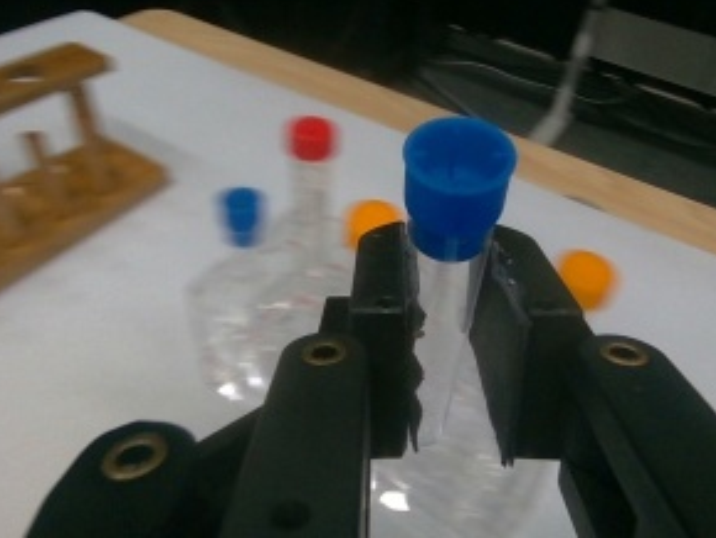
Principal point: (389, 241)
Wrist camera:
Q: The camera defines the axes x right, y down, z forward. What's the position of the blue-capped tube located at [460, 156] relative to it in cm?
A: (0.9, -1.0, 6.6)
